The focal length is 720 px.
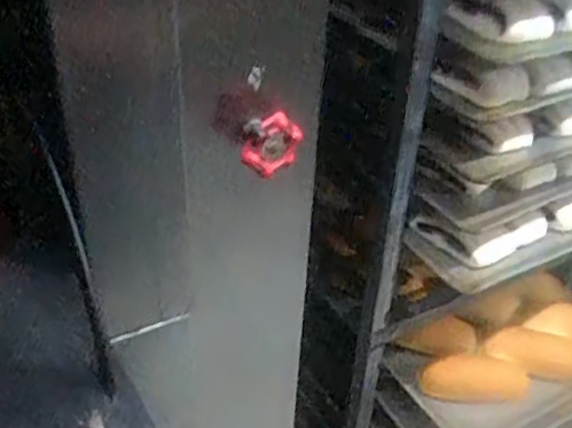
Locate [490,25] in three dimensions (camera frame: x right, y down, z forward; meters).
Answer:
(0.184, -0.170, 0.644)

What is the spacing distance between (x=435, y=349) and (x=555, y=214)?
0.834 ft

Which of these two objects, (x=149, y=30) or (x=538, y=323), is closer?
(x=149, y=30)

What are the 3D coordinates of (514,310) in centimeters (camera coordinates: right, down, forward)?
(32.1, 13.6, 100.7)

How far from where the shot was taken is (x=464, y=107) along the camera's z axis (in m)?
0.70

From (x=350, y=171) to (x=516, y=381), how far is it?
0.38 meters

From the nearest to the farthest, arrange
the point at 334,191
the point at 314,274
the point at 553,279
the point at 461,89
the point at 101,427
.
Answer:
1. the point at 101,427
2. the point at 461,89
3. the point at 334,191
4. the point at 314,274
5. the point at 553,279

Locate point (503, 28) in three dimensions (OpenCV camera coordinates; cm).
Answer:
(20.0, -17.1, 65.3)

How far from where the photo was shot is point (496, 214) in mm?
773

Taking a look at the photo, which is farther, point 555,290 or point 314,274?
point 555,290

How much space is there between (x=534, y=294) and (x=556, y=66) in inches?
16.18

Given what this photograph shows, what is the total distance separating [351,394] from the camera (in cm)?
98.4

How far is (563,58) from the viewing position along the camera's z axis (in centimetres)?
70.5

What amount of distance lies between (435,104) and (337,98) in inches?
3.85

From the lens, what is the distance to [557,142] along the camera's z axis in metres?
0.79

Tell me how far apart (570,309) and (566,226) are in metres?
0.18

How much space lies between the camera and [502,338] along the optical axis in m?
0.91

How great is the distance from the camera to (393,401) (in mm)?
935

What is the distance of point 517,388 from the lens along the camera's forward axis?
923 millimetres

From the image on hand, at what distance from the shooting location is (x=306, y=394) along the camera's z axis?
3.370ft

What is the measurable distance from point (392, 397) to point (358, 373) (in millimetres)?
54

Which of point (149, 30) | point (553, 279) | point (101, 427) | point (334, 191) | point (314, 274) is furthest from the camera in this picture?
point (553, 279)

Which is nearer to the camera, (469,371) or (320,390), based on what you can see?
(469,371)
